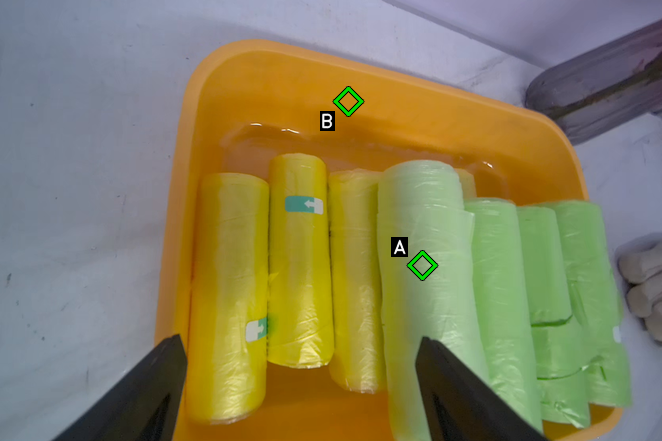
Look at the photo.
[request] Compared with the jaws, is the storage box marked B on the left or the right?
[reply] Right
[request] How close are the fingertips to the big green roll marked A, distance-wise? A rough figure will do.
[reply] About 8 cm
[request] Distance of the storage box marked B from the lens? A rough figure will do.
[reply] About 21 cm
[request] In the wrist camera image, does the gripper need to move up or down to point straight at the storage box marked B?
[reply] Up
